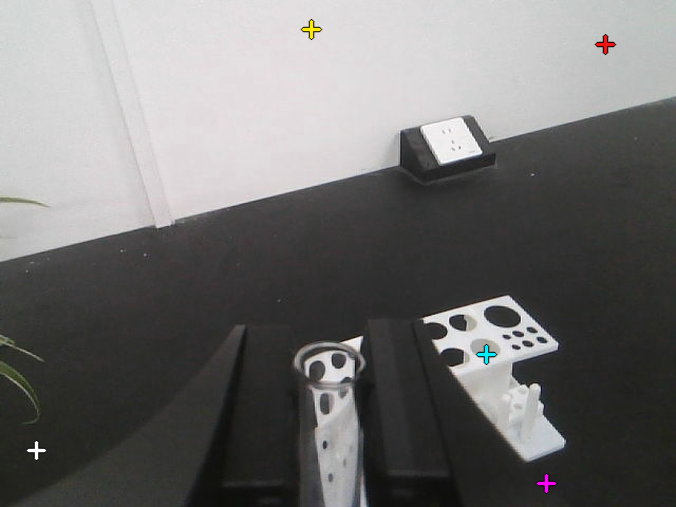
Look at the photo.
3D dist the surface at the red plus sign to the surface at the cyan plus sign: 85.5 centimeters.
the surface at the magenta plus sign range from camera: 42.5 centimeters.
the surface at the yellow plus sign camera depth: 79.3 centimeters.
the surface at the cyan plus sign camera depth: 43.2 centimeters.
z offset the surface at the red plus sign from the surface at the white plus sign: 53.0 centimeters.
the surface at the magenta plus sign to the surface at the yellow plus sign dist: 66.1 centimeters.
